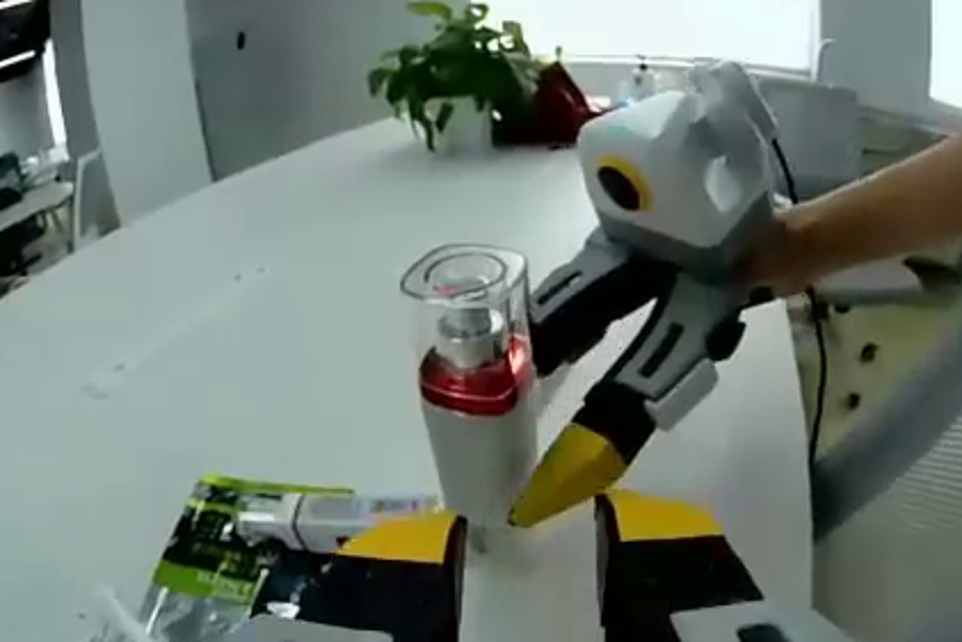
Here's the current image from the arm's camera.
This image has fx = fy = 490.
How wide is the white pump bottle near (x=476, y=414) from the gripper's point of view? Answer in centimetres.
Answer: 4.4 centimetres
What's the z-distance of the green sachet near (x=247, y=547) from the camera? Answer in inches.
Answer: 8.6 inches
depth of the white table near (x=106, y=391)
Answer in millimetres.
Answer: 344 millimetres
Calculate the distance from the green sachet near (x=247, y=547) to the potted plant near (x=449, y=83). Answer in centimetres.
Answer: 90.5 centimetres
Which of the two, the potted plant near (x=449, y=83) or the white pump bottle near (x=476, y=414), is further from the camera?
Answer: The potted plant
